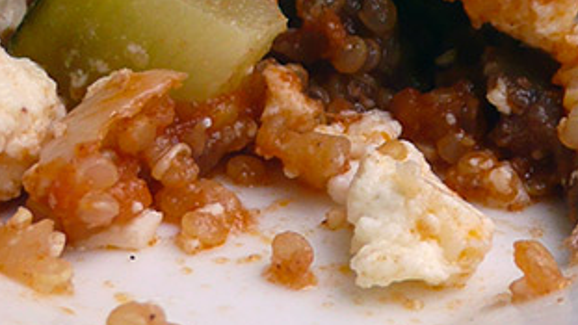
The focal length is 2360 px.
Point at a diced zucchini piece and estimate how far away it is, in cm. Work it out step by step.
Pixel: (147, 21)
Edges: (25, 17), (285, 25)
Size in pixels = √((285 − 25)² + (25 − 17)²) = 260 px
Actual size ≈ 2.5 cm
Depth = focal length × actual size / size in pixels = 2360 × 2.5 / 260 = 22.7 cm
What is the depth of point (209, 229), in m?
0.22
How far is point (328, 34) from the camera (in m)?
0.23
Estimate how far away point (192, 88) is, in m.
0.22
